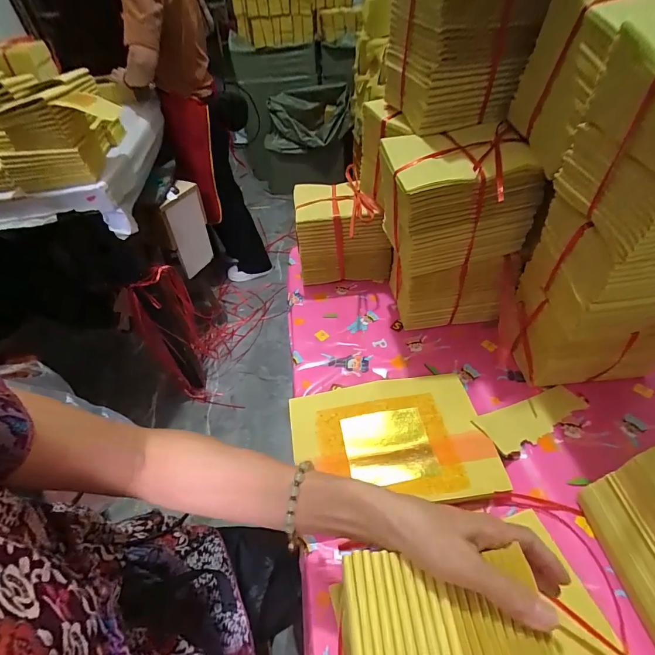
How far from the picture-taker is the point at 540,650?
22.8 cm

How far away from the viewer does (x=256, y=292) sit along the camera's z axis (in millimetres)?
1807

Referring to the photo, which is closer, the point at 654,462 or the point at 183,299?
the point at 654,462

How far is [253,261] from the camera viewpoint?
196.0 cm

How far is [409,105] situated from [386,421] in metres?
0.402

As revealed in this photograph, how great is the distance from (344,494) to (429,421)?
20.6 centimetres

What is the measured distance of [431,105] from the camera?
1.380ft

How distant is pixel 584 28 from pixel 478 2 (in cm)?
10.2

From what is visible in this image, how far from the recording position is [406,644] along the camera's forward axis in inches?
9.02

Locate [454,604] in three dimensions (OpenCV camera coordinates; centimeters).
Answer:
(8.7, 19.0, 24.6)

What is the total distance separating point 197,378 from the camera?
4.408 ft

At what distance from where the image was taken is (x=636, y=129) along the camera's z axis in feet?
0.865

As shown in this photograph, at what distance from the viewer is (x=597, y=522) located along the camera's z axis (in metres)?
0.363

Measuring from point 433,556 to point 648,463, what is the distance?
0.694 ft

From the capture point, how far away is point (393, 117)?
0.484 meters

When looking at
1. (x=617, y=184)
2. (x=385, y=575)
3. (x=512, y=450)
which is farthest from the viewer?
(x=512, y=450)

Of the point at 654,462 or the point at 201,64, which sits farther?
the point at 201,64

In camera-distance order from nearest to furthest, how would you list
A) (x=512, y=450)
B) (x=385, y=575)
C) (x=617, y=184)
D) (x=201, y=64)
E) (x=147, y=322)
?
(x=385, y=575)
(x=617, y=184)
(x=512, y=450)
(x=147, y=322)
(x=201, y=64)

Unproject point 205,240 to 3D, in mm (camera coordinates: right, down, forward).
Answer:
(-557, -397, 1635)

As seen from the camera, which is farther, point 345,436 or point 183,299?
point 183,299

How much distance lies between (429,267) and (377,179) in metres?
0.167

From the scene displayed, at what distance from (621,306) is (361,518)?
31.4 cm

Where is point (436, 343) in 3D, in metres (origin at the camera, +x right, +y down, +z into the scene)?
(0.169, 0.024, 0.556)
